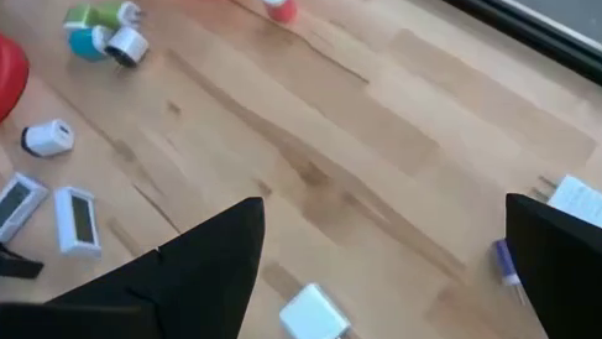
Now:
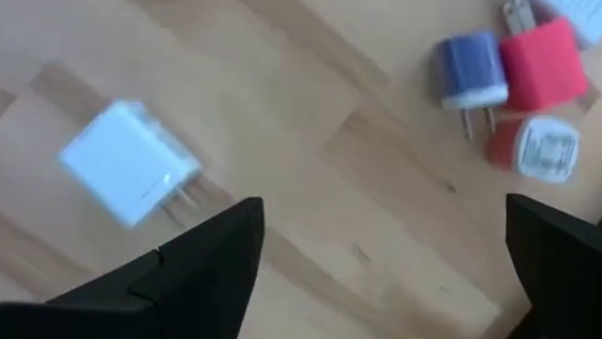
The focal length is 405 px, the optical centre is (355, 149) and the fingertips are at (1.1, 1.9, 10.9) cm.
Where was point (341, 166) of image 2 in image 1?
[438, 327]
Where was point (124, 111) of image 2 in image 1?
[315, 290]
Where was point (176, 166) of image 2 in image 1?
[338, 323]
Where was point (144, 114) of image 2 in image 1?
[321, 291]
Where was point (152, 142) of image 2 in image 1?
[327, 308]
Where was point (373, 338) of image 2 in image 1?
out of view
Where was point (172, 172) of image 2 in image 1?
[335, 327]
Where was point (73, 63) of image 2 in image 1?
[284, 263]
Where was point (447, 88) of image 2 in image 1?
[503, 270]
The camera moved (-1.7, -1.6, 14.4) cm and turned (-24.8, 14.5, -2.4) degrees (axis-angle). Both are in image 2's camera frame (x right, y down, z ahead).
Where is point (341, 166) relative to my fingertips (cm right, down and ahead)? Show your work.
Match in image 1: (438, 327)
Lens distortion: small, but there's too little parallax to triangulate reliably
Depth: about 21.4 cm
Right of the camera = (x - centre x) * depth / focal length = (341 - 355) * 21.4 / 405 = -0.7 cm
Down from the camera = (y - centre y) * depth / focal length = (166 - 149) * 21.4 / 405 = 0.9 cm
From the fingertips = (right, down, depth) - fingertips = (-0.7, 0.9, 21.4) - (1.1, 1.9, 10.9) = (-1.8, -1.0, 10.5) cm
Between the fingers? no
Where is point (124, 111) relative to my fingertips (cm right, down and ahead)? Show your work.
Match in image 1: (315, 290)
Lens distortion: small
Corrected for the turn = (315, 290) rotated by (24.8, -14.5, 2.4) degrees = (208, 107)
Parallax in x = 208 - 124 = 84 px
Pixels from centre = 208 - 355 = -147 px
Depth = (focal length * move right - pixels from centre * move ahead) / parallax = (405 * (-1.7) - (-147) * 14.4) / 84 = (-688.5 - (-2116.8)) / 84 = 1428.3 / 84 = 17.0 cm
Right of the camera = (x - centre x) * depth / focal length = (124 - 355) * 17.0 / 405 = -9.7 cm
Down from the camera = (y - centre y) * depth / focal length = (111 - 149) * 17.0 / 405 = -1.6 cm
From the fingertips = (right, down, depth) - fingertips = (-9.7, -1.6, 17.0) - (1.1, 1.9, 10.9) = (-10.8, -3.5, 6.1) cm
Between the fingers? no
